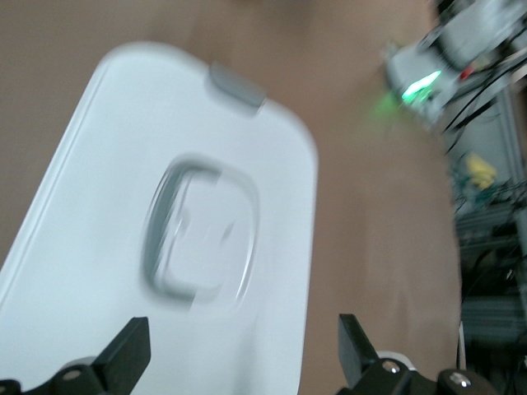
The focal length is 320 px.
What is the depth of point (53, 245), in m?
0.209
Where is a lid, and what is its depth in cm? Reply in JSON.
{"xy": [99, 164], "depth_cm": 23.9}
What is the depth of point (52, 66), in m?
0.385
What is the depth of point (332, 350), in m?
0.503
